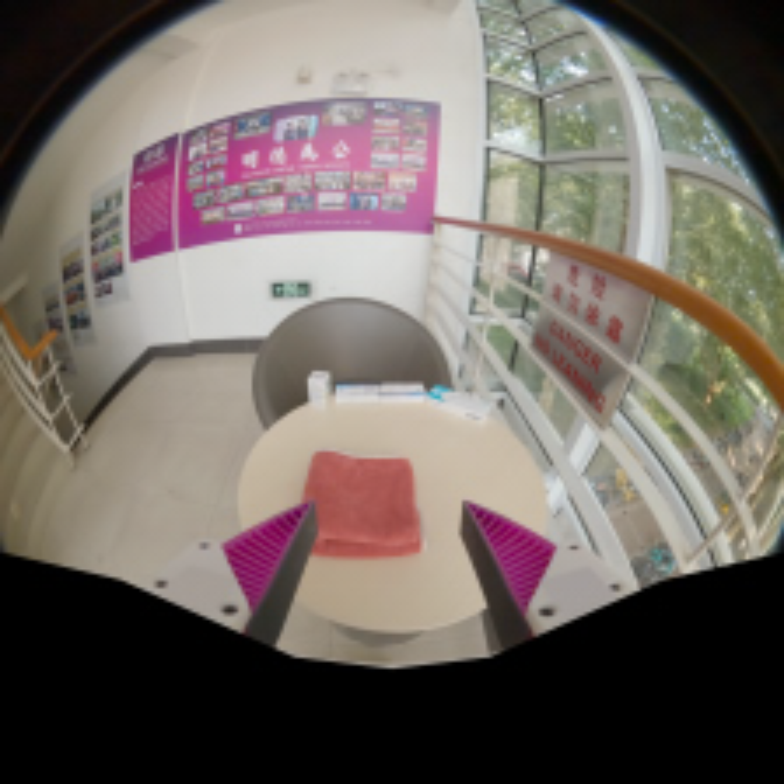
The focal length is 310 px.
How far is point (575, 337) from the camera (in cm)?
63.9
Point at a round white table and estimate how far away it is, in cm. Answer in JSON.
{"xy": [281, 456], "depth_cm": 57.7}
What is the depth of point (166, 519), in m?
1.094
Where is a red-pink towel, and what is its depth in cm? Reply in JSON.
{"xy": [362, 505], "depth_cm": 45.3}
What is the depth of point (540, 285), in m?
2.548
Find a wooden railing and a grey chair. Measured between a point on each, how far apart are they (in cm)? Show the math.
Wooden railing: at (628, 267), depth ≈ 40.6 cm
Grey chair: at (348, 348), depth ≈ 135.0 cm
Offset across the image ≈ 64.0 cm
Depth offset = 135.0 − 40.6 = 94.4 cm
Distance = √(offset across the image² + depth offset²) = √(64.0² + 94.4²) = 114.0 cm
